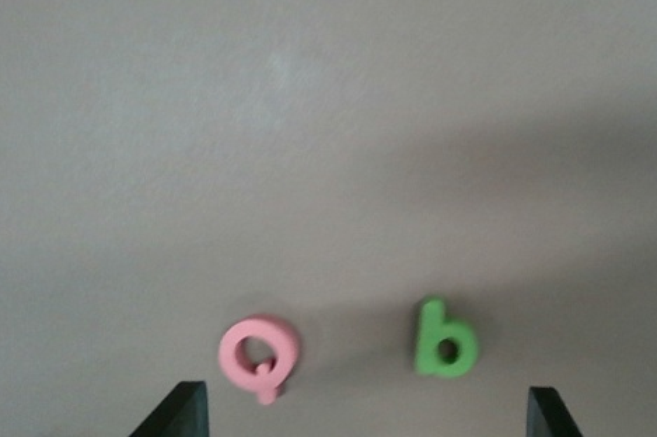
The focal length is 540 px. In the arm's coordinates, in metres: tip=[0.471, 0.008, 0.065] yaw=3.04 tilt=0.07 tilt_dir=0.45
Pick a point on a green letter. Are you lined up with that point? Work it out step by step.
Green letter: at (443, 342)
Going straight down, the gripper lands at: (389, 328)
Gap right in the image ≈ 0.024 m
Gap up in the image ≈ -0.005 m
Image right, in the arm's axes = (cos(yaw), sin(yaw)) = (cos(3.04), sin(3.04)) = (-0.995, 0.101)
Image up, in the arm's axes = (-sin(yaw), cos(yaw)) = (-0.101, -0.995)
Move = gap right * image right + gap up * image up = 0.024 * (-0.995, 0.101) + (-0.005) * (-0.101, -0.995) = (-0.023, 0.007) m
New position = tip + move = (0.471, 0.008) + (-0.023, 0.007) = (0.448, 0.015) m
Length of the move = sqrt((-0.023)^2 + 0.007^2) = 0.024 m
Lined up (within 0.02 m)? 0.024 >= 0.02, so no
